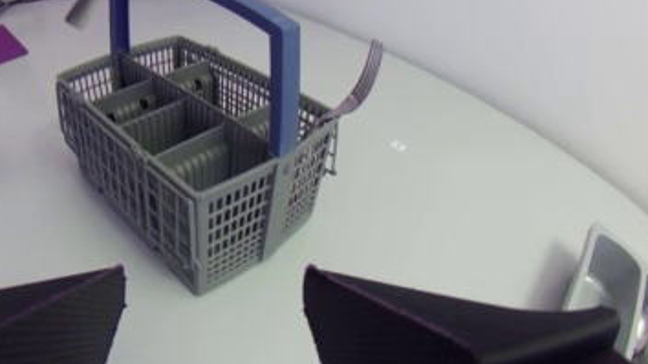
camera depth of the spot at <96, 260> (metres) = 0.31
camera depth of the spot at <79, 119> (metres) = 0.31
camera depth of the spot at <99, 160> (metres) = 0.31
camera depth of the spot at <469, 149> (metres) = 0.56
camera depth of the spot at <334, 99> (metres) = 0.60
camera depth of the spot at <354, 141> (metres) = 0.52
